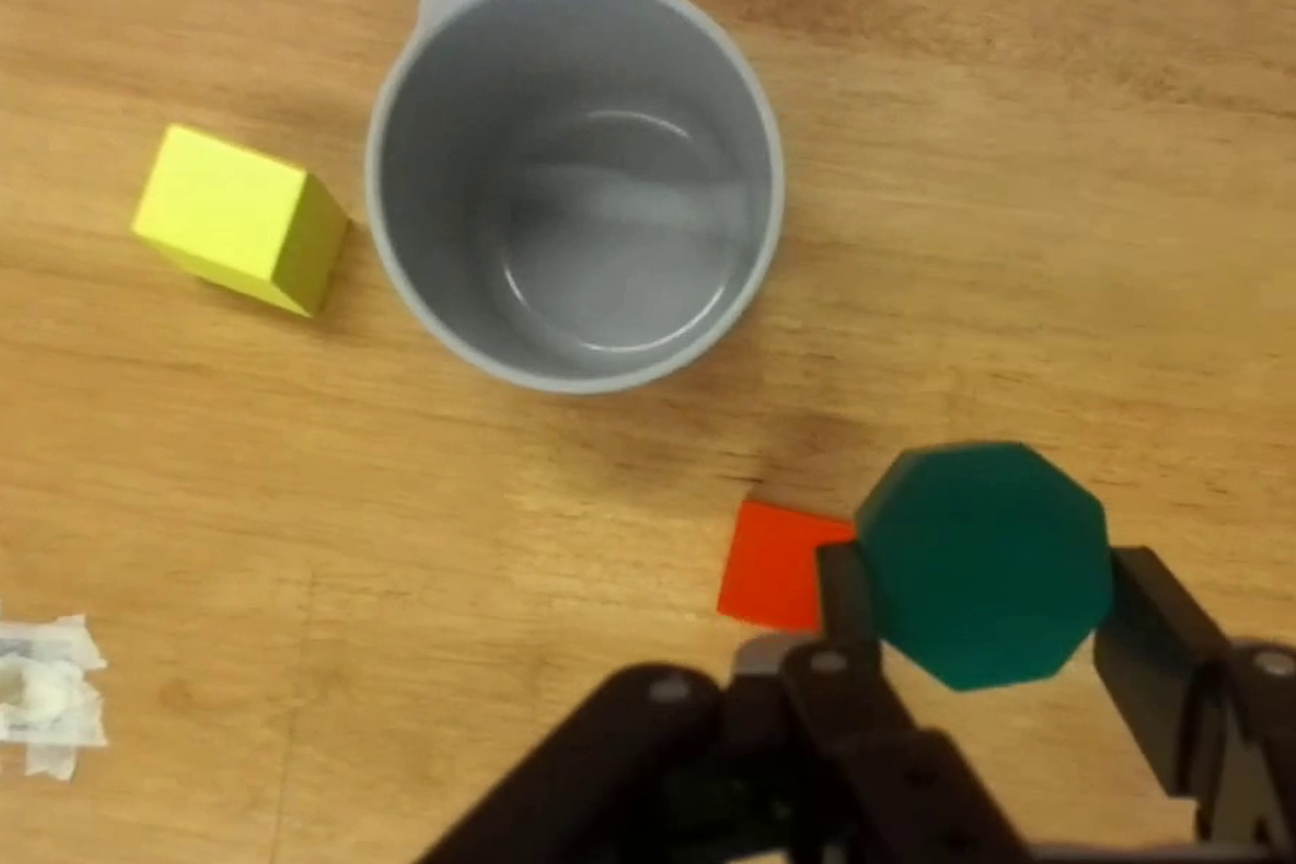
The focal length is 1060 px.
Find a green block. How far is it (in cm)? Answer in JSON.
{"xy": [983, 530], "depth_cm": 16.2}
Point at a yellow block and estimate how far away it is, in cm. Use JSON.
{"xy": [240, 217], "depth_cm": 24.5}
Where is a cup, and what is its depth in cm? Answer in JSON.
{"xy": [573, 155], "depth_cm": 27.0}
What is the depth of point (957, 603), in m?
0.160
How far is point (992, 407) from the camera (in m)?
0.278
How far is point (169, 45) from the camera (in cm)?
27.1
